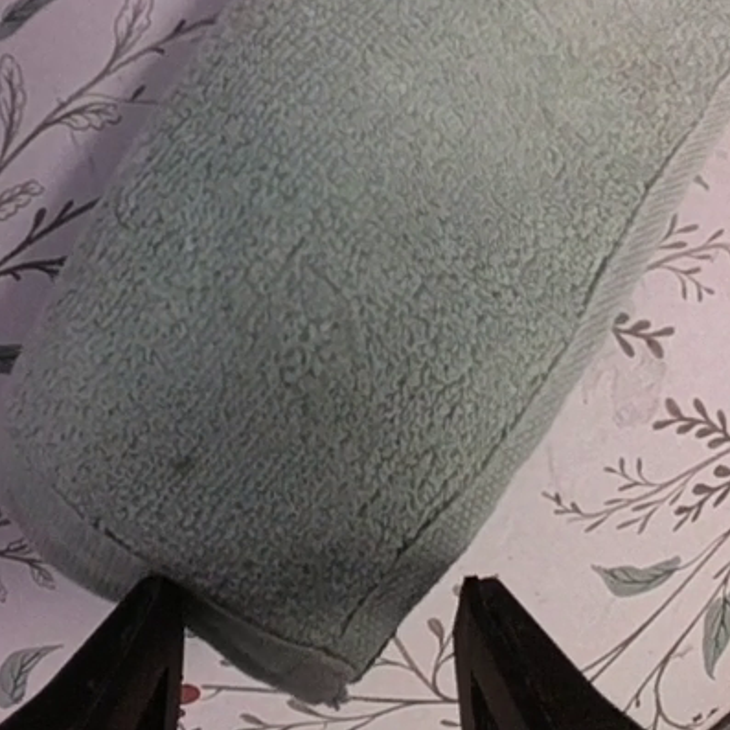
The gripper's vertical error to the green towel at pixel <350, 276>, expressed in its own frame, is 4 cm up.
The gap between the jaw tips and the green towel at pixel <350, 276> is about 6 cm.
